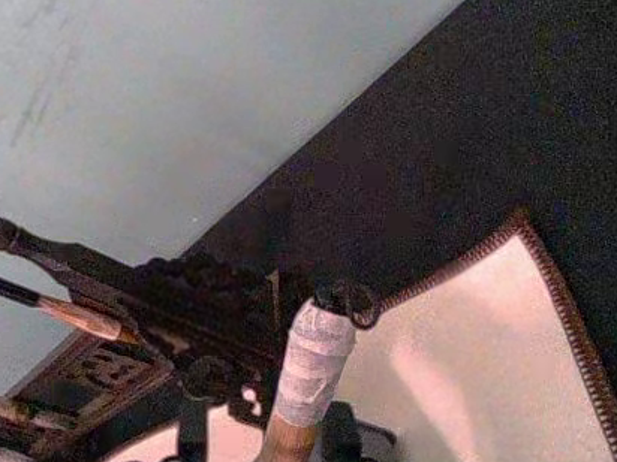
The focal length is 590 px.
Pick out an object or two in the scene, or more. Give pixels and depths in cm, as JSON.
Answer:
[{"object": "handle", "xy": [306, 373], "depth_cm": 15.4}]

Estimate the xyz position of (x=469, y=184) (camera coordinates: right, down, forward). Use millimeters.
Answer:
(72, -21, 276)

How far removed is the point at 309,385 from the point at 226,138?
277 millimetres

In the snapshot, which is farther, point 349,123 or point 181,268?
point 349,123

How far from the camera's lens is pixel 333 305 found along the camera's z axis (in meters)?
0.143

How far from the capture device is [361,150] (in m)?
0.350

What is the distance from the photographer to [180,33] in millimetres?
339

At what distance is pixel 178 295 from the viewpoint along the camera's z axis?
0.867 ft

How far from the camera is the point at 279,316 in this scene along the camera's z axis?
0.306 metres

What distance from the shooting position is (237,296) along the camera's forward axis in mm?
293

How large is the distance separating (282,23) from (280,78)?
3.8 cm

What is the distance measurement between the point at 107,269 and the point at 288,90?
7.31 inches

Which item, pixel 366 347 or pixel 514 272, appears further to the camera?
pixel 366 347

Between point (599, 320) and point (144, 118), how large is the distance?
0.954 ft

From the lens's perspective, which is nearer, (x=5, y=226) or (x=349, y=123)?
(x=5, y=226)

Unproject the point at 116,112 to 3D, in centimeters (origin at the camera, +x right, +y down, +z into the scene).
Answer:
(-12.7, -7.8, 37.9)

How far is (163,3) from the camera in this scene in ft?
1.062

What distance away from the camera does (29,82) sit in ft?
1.163
